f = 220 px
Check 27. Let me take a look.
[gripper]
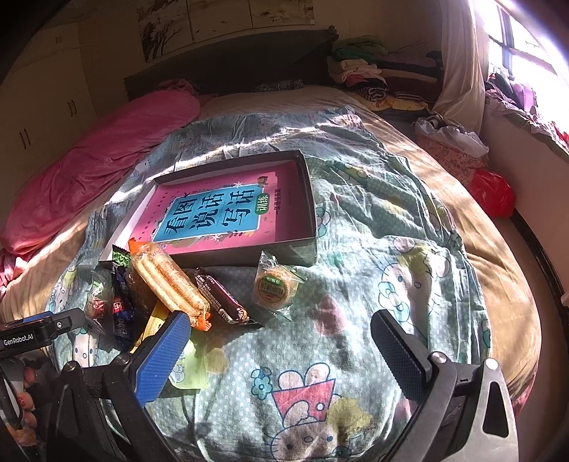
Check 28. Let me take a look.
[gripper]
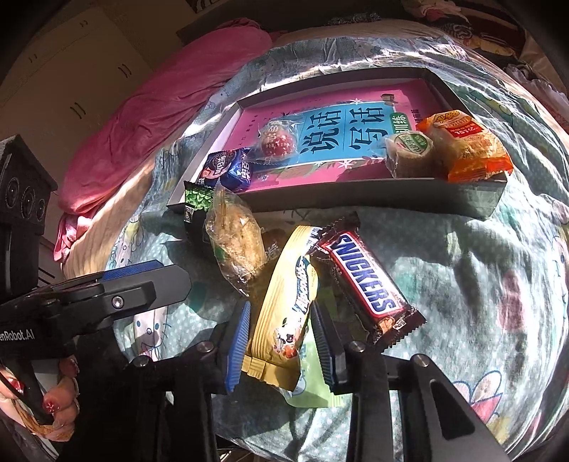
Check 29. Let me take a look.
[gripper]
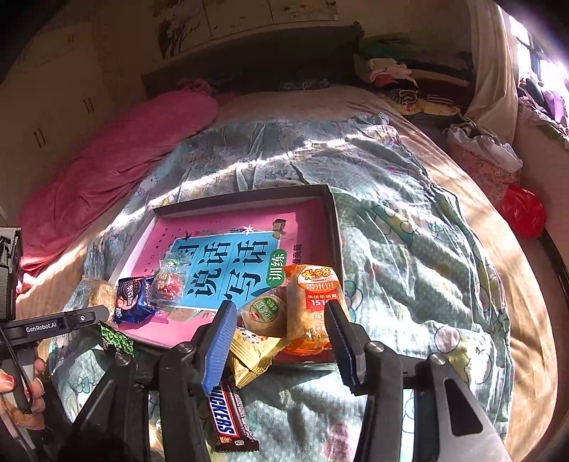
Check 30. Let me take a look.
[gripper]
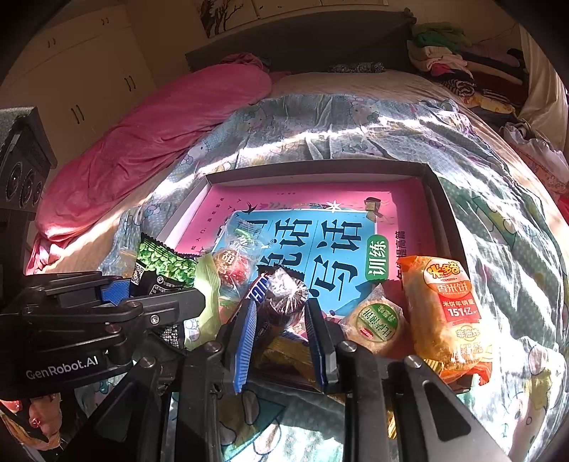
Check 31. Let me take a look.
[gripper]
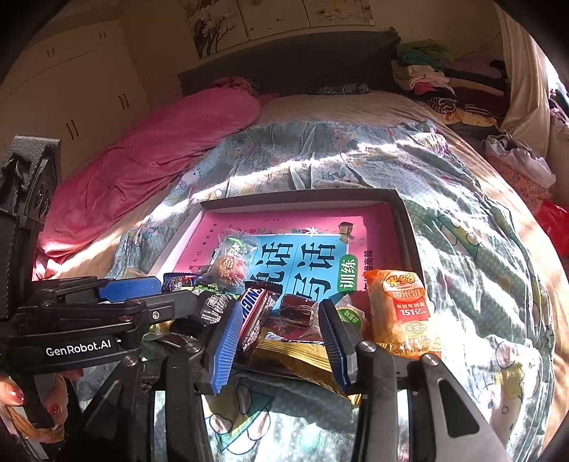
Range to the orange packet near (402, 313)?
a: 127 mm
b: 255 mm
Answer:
a
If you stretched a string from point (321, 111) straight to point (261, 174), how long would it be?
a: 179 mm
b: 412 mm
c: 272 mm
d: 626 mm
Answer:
d
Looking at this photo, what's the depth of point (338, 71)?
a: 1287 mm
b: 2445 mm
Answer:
a
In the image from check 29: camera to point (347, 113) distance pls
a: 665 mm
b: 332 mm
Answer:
a
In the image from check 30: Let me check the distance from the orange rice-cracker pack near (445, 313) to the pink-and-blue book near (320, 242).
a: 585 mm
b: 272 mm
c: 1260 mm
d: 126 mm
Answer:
d
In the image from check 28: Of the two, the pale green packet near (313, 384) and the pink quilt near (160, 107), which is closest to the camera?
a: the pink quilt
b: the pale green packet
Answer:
b
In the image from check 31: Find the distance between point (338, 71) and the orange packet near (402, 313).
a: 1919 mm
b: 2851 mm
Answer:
a
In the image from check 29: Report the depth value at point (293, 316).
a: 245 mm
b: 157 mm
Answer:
b
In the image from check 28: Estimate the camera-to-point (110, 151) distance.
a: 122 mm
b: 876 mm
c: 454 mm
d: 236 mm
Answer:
c
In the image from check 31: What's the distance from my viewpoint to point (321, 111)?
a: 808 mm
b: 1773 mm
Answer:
a
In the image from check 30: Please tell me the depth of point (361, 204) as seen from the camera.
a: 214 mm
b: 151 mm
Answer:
a
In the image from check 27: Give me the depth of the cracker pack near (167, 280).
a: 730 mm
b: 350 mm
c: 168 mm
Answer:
c
